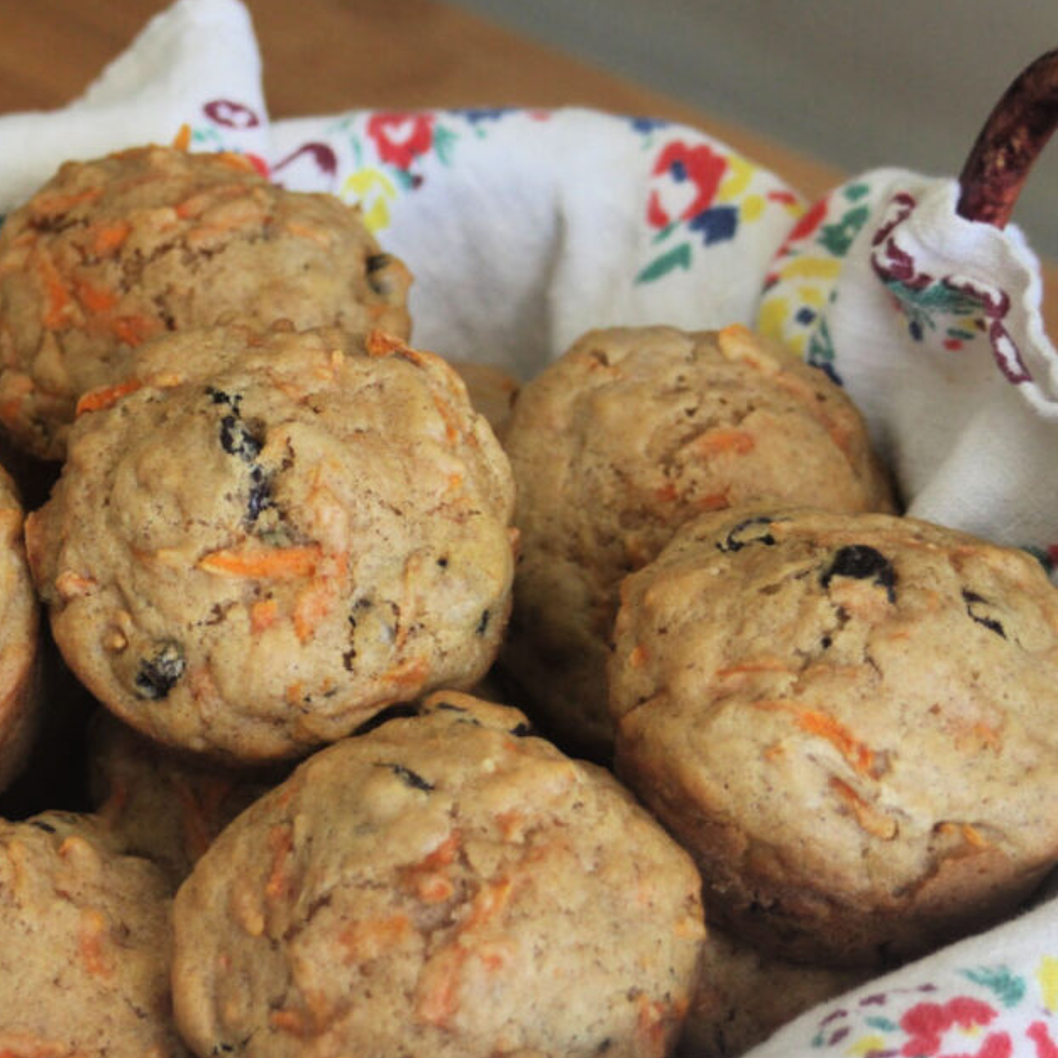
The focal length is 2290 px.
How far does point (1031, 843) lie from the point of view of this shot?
31.5 cm
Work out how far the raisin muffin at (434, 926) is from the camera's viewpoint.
29.5 cm
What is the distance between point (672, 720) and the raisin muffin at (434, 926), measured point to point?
5.0 cm
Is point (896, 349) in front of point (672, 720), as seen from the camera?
no
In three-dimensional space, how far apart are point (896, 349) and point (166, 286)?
13.0 cm
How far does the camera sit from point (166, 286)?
36.5 cm
